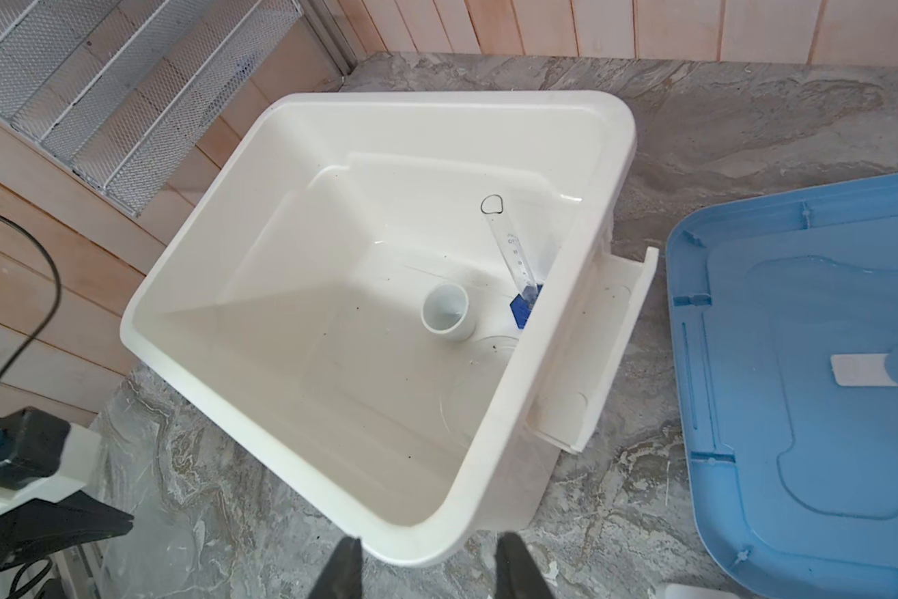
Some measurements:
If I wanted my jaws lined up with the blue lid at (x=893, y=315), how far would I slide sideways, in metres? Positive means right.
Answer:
0.29
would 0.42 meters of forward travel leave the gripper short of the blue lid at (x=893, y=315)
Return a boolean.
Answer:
False
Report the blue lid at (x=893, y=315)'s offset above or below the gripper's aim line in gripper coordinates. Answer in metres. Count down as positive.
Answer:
0.05
